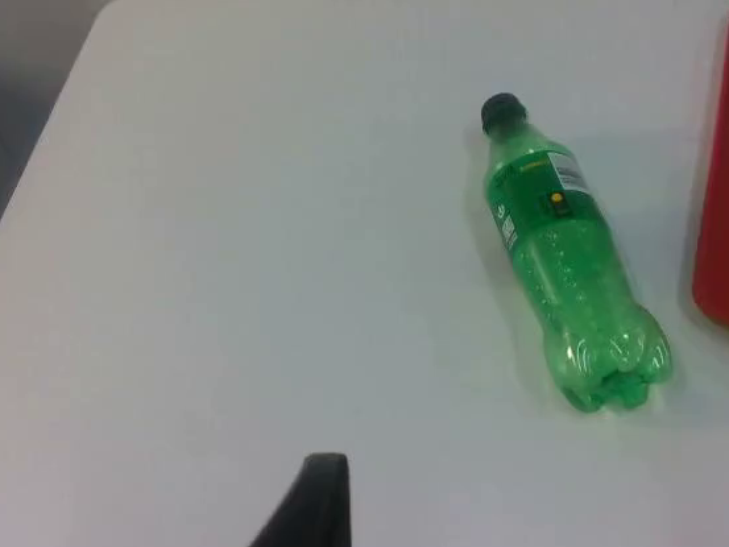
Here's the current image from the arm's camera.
camera to the surface at 237,158 distance pls
(Unit: inches) Just the number.
23.6

I want to know how far the surface at 114,21 is from the camera. (Unit: inches) Just the number.
29.0

How much deeper does the surface at 193,5 sit in the image than the surface at 260,373 (inches)? Just the number.
10.7

From the camera, how far is the surface at 703,468 (inches)? Just the number.
16.3

